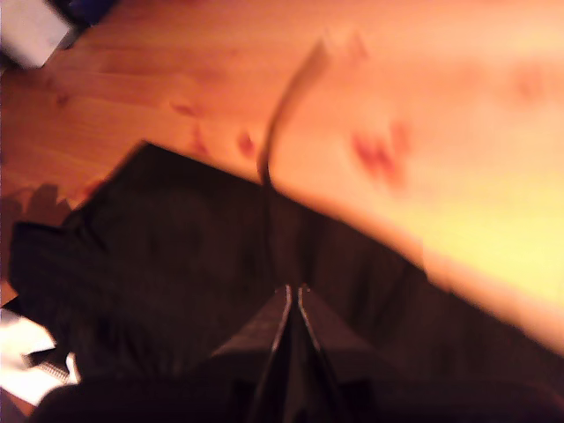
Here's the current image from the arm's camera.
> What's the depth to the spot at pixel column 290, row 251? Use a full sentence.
The distance between the lens and the spot at pixel column 290, row 251 is 31.2 cm.
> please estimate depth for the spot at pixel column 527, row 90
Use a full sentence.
The camera is separated from the spot at pixel column 527, row 90 by 31.5 cm.
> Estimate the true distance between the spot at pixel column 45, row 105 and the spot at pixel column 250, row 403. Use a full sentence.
The distance of the spot at pixel column 45, row 105 from the spot at pixel column 250, row 403 is about 68.9 cm.
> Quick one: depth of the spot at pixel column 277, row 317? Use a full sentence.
Looking through the camera, the spot at pixel column 277, row 317 is about 10.4 cm away.
